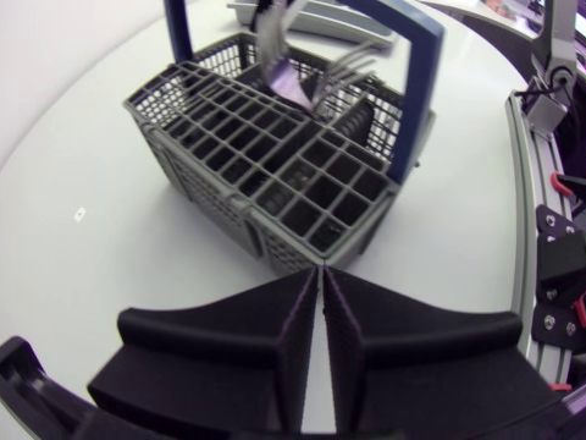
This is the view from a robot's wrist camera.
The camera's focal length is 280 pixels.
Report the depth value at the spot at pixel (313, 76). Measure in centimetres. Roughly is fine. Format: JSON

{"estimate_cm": 24}

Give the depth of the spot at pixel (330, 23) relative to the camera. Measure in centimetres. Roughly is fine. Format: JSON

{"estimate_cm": 41}

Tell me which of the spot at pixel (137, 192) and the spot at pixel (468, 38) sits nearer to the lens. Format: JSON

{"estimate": "spot at pixel (137, 192)"}

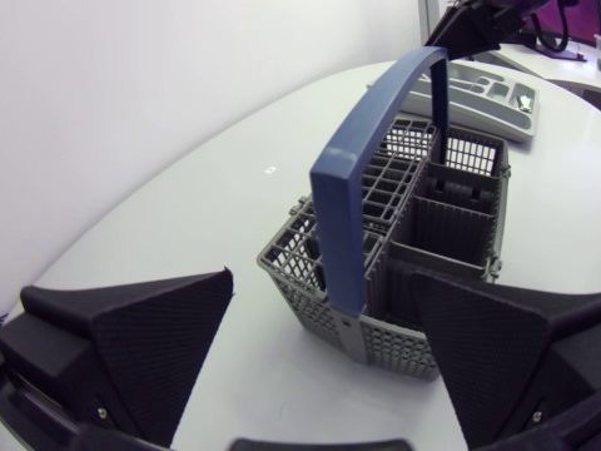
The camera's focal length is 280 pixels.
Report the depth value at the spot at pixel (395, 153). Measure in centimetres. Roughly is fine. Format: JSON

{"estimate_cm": 24}

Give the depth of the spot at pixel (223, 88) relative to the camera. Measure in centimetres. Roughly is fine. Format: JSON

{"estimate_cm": 63}

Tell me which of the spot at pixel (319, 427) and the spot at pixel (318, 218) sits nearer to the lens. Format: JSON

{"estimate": "spot at pixel (318, 218)"}

